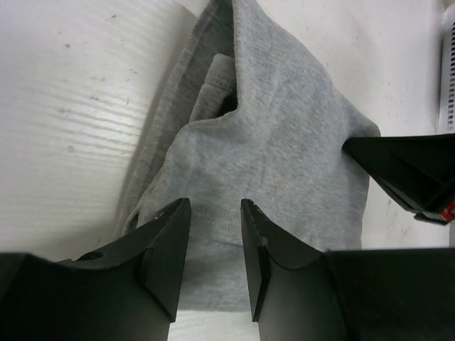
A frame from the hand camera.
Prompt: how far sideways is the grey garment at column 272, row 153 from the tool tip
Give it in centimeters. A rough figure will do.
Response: Right 4 centimeters

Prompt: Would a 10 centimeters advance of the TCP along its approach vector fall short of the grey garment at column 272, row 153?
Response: No

